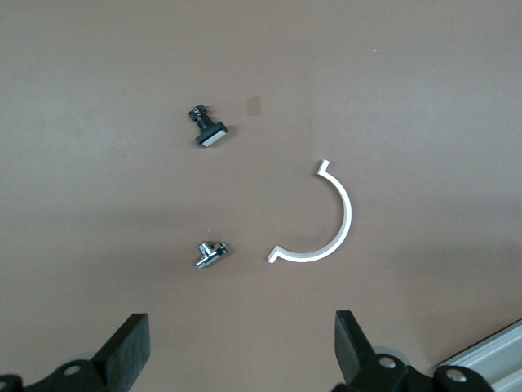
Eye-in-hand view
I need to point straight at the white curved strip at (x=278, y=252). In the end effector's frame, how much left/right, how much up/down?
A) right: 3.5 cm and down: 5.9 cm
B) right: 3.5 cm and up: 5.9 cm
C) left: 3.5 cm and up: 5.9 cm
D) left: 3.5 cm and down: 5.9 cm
A
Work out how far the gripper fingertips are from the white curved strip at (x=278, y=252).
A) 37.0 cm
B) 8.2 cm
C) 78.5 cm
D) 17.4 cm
A
